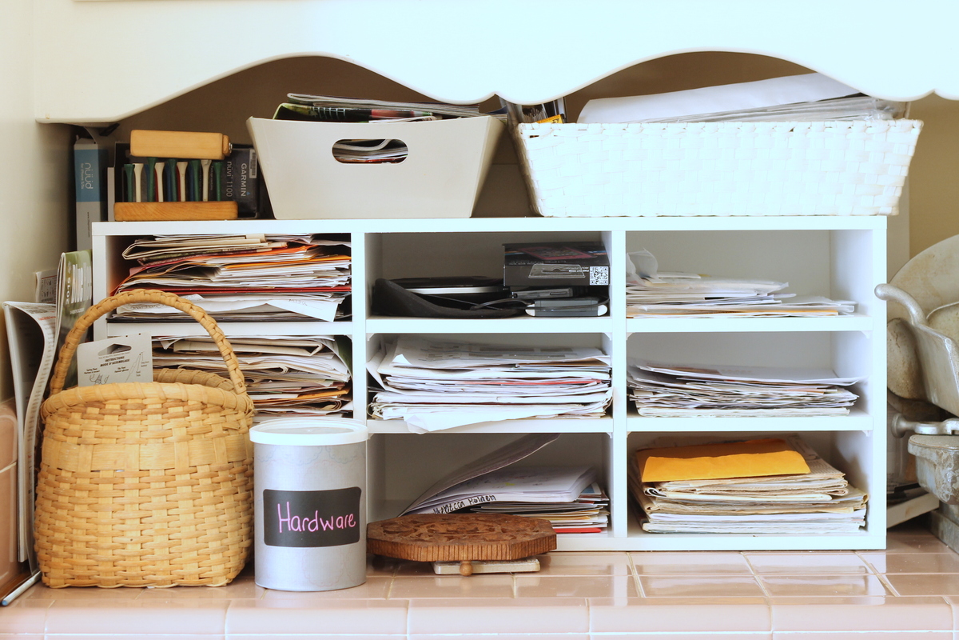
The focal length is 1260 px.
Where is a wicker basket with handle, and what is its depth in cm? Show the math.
Location: (144, 471)
Opposite edges: (124, 583), (178, 298)
Size in pixels = sqrt((178 - 124)^2 + (583 - 298)^2) = 290 px
True size ≈ 26.5 cm
Distance = focal length * true size / size in pixels = 1260 * 26.5 / 290 = 115.1 cm
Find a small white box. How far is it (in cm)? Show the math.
Location: (375, 186)
Opposite edges: (264, 170), (488, 166)
Size in pixels = sqrt((488 - 264)^2 + (170 - 166)^2) = 224 px
True size ≈ 22.3 cm
Distance = focal length * true size / size in pixels = 1260 * 22.3 / 224 = 125.4 cm
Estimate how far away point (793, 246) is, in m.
1.483
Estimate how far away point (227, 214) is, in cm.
128.2
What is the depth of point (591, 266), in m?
1.271
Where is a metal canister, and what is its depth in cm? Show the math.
Location: (308, 504)
Opposite edges: (308, 419), (308, 590)
Size in pixels = 590 - 419 = 171 px
True size ≈ 15.6 cm
Distance = focal length * true size / size in pixels = 1260 * 15.6 / 171 = 114.9 cm
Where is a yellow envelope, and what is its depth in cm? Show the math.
Location: (720, 461)
Opposite edges: (639, 465), (801, 457)
Size in pixels = sqrt((801 - 639)^2 + (465 - 457)^2) = 162 px
True size ≈ 16.7 cm
Distance = focal length * true size / size in pixels = 1260 * 16.7 / 162 = 129.9 cm
